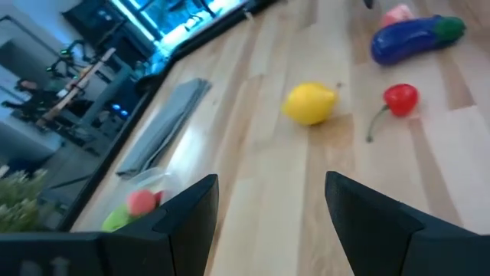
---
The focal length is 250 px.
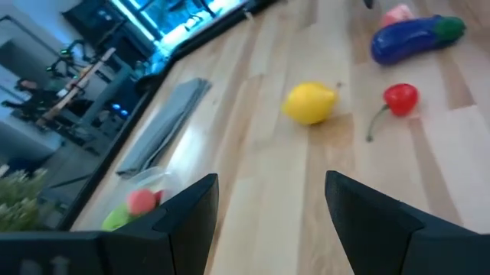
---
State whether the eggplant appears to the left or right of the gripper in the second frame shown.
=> Right
